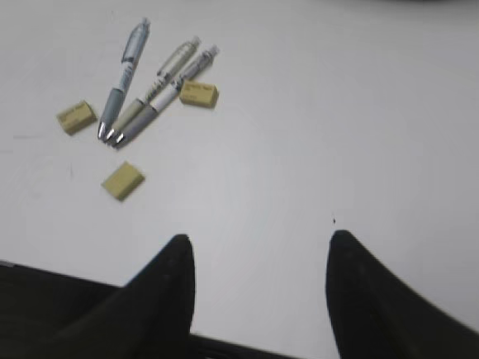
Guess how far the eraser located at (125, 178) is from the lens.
about 36.1cm
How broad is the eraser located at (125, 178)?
about 3.0cm
